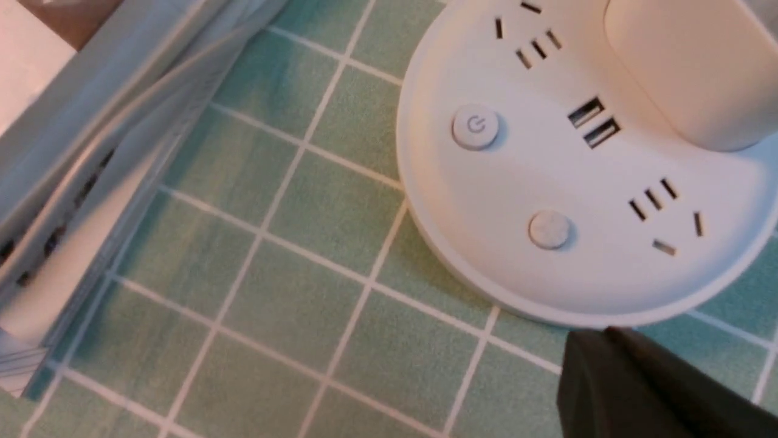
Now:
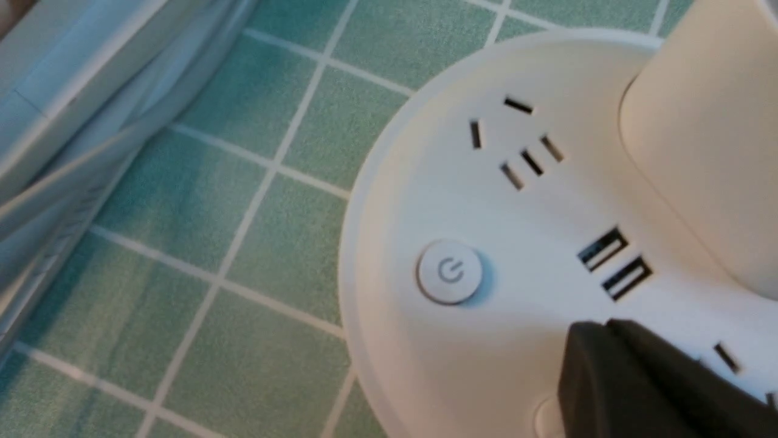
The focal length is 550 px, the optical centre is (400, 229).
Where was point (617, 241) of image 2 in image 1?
[597, 107]
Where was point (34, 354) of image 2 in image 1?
[173, 193]
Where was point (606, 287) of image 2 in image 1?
[587, 139]
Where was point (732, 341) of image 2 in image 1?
[673, 177]
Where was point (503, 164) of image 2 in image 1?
[518, 50]
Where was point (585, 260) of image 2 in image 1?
[572, 120]
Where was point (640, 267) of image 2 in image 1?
[612, 126]
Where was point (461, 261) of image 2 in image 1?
[483, 118]
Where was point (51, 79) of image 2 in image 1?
out of view
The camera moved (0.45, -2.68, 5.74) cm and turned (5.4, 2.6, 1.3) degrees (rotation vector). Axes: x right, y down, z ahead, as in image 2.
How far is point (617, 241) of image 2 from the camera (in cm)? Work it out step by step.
In image 1: (597, 107)
Lens distortion: small
With the camera's turn undone = (597, 107) rotated by (-5.4, -2.6, -1.3) degrees = (564, 158)
Disparity in y = 158 - 241 = -83 px
Pixels from centre = 158 - 229 = -71 px
Depth = (focal length * move down - pixels from centre * move ahead) / disparity = (550 * (-2.68) - (-71) * 5.74) / (-83) = (-1474 - (-407.54)) / (-83) = -1066.46 / (-83) = 12.8 cm
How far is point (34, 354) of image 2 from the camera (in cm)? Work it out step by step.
In image 1: (173, 193)
Lens distortion: small
With the camera's turn undone = (173, 193) rotated by (-5.4, -2.6, -1.3) degrees = (143, 250)
Disparity in x = 143 - 34 = 109 px
Pixels from centre = 143 - 400 = -257 px
Depth = (focal length * move right - pixels from centre * move ahead) / disparity = (550 * 0.45 - (-257) * 5.74) / 109 = (247.5 - (-1475.18)) / 109 = 1722.68 / 109 = 15.8 cm
